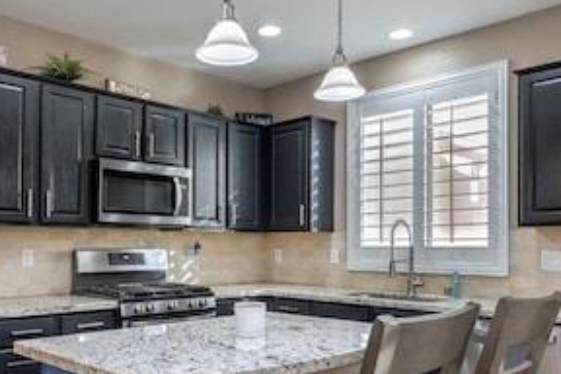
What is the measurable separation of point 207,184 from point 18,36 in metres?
1.77

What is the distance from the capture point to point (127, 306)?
11.6ft

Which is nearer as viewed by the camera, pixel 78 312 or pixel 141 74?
pixel 78 312

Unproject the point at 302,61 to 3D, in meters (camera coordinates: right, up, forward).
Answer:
(0.16, 1.04, 5.00)

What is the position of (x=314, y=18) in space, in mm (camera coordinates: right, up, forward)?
(207, 1129, 4057)

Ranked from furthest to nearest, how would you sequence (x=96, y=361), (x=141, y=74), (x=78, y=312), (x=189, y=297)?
1. (x=141, y=74)
2. (x=189, y=297)
3. (x=78, y=312)
4. (x=96, y=361)

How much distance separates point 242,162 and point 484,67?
6.58ft

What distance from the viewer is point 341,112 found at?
512 centimetres

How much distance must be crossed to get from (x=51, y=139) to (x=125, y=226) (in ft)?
2.81

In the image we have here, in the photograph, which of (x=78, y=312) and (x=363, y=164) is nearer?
(x=78, y=312)

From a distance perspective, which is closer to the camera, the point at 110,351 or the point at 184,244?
the point at 110,351

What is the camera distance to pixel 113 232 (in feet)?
14.1

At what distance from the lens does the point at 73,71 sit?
3.80m

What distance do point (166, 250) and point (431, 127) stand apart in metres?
2.30

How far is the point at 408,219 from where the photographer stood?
4513 millimetres

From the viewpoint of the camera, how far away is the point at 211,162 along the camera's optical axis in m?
4.72

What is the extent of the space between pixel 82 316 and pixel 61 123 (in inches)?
50.6

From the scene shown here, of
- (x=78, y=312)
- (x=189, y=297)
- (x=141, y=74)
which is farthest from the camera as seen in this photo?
(x=141, y=74)

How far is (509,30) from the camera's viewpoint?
13.8 feet

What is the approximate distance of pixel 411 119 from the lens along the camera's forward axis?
4585 millimetres

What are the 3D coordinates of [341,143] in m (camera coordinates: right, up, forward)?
(0.50, 0.36, 5.06)

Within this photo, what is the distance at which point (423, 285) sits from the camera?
14.4 feet

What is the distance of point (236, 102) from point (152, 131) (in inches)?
57.5
